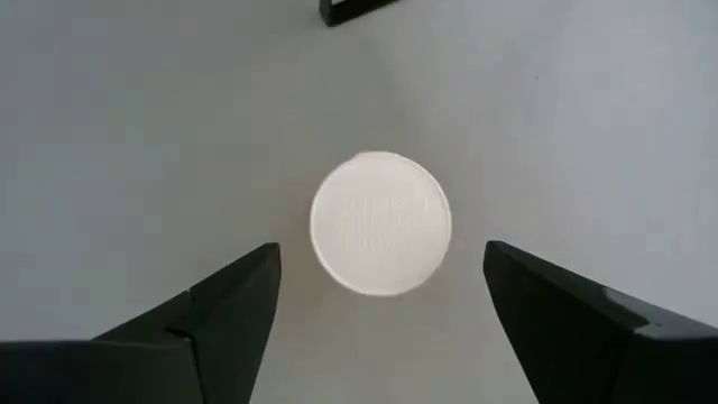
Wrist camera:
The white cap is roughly 4 cm across.
